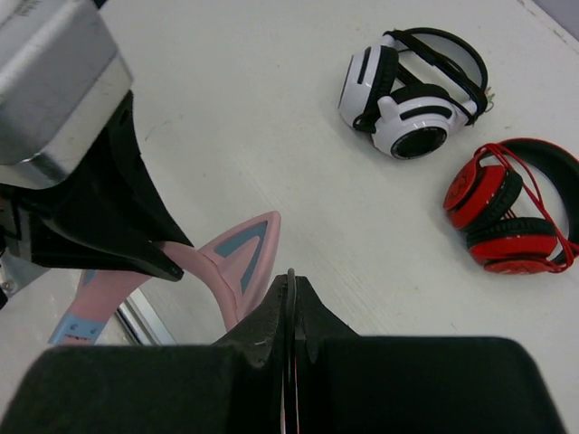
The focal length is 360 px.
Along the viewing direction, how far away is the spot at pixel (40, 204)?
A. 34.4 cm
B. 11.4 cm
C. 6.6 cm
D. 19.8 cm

B. 11.4 cm

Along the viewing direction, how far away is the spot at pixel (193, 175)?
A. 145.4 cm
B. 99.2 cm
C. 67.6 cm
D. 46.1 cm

D. 46.1 cm

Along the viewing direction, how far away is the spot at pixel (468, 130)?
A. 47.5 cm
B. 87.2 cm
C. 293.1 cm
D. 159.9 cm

A. 47.5 cm

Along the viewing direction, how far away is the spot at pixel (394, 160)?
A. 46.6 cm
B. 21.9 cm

A. 46.6 cm

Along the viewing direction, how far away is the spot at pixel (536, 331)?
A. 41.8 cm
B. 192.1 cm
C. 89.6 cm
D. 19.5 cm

A. 41.8 cm

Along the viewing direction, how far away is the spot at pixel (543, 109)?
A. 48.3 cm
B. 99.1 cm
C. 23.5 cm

A. 48.3 cm

